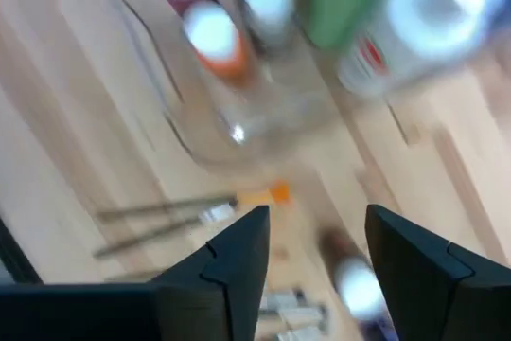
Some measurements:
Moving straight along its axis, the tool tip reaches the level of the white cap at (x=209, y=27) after 95 millimetres.
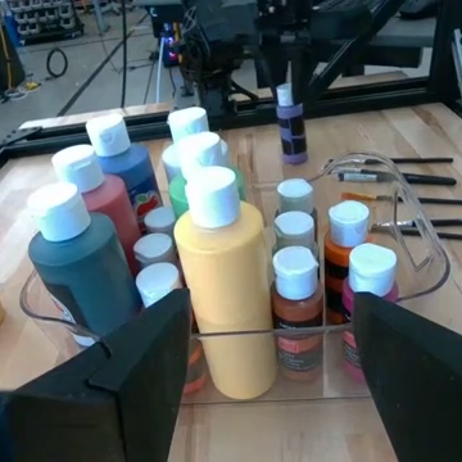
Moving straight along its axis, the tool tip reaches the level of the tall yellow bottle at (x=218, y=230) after 106 millimetres.
